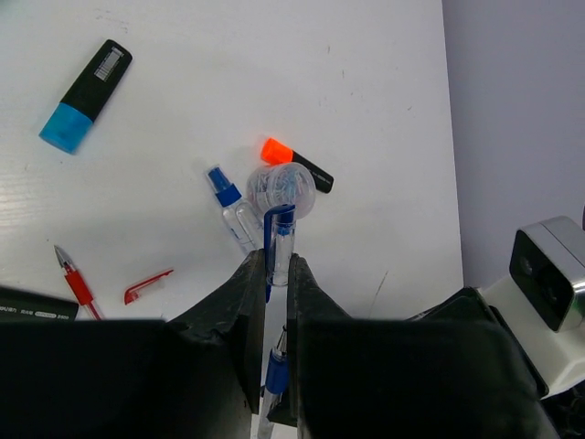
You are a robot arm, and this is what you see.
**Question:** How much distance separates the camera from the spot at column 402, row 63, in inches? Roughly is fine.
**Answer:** About 22 inches.

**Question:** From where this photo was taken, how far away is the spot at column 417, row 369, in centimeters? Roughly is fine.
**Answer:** About 3 centimeters.

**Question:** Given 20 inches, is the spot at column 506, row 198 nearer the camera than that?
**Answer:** No.

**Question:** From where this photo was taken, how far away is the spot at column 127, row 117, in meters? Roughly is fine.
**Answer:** About 0.33 meters.

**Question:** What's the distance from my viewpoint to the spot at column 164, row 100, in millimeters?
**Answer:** About 346 millimeters.

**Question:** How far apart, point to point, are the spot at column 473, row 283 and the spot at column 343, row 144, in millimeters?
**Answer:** About 420 millimeters.

